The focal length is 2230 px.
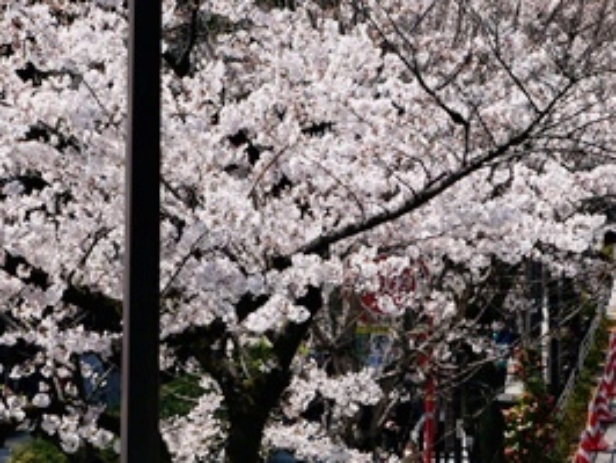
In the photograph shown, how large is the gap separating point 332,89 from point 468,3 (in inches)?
235

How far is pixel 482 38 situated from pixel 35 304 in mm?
8342

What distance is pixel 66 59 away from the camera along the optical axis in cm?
1432

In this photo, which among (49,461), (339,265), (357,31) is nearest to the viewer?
(339,265)

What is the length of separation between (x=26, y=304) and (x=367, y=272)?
227cm

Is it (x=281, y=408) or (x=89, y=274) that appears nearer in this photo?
(x=89, y=274)

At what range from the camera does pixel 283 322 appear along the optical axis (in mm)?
14565

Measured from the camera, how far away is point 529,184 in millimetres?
18671

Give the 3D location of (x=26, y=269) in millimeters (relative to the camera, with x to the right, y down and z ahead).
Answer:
(-1772, 243, 14148)

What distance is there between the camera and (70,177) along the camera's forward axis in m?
14.3

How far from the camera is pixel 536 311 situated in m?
35.8

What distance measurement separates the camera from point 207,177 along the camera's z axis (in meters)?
14.2

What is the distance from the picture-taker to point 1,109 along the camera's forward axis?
1435 centimetres

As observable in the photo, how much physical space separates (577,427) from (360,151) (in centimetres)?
2468

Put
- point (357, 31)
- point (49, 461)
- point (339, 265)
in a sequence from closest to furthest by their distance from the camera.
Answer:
point (339, 265)
point (357, 31)
point (49, 461)

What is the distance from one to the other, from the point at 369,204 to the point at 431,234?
52 cm

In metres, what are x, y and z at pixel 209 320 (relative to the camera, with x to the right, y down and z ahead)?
(-0.61, 0.56, 13.91)

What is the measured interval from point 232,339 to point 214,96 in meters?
2.13

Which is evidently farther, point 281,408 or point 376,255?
point 281,408

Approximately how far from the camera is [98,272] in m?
14.6

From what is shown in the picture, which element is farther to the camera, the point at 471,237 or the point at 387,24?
the point at 387,24

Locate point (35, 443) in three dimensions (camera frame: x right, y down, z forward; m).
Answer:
(-3.50, 2.73, 28.79)

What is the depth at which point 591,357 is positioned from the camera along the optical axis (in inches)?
1871
